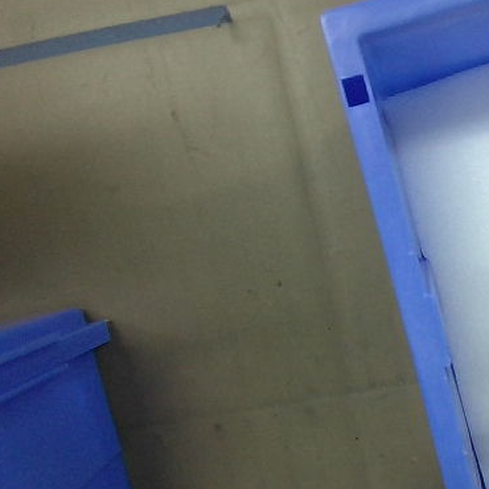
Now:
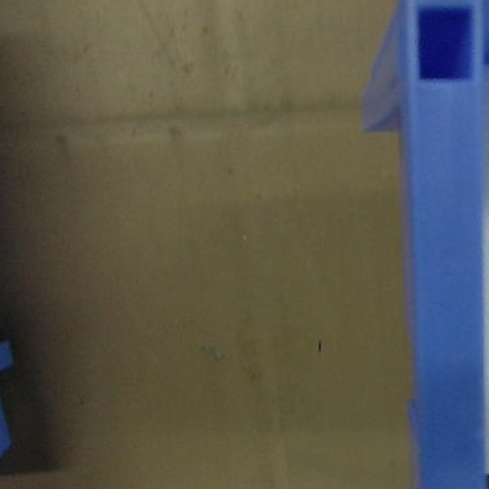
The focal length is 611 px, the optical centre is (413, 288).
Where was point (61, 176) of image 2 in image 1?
[217, 453]
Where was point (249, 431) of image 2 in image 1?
out of view
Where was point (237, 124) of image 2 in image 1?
[358, 398]
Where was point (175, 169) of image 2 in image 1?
[309, 438]
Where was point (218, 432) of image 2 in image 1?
out of view
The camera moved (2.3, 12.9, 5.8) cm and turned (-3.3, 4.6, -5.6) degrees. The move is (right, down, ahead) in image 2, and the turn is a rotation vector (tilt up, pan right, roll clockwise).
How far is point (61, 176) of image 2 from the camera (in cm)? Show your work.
In image 1: (217, 453)
Lens distortion: small
Corrected for the turn = (217, 453) rotated by (3.3, -4.6, 5.6) degrees = (150, 398)
Disparity in y = 398 − 176 = 222 px
Pixels from centre = 398 − 288 = 110 px
Depth = (focal length × move down − pixels from centre × move ahead) / disparity = (611 × 12.9 − 110 × 5.8) / 222 = (7881.9 − 638) / 222 = 7243.9 / 222 = 32.6 cm
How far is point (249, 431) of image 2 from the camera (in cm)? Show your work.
In image 1: out of view, so can't triangulate
Depth by eye ≈ 36.5 cm
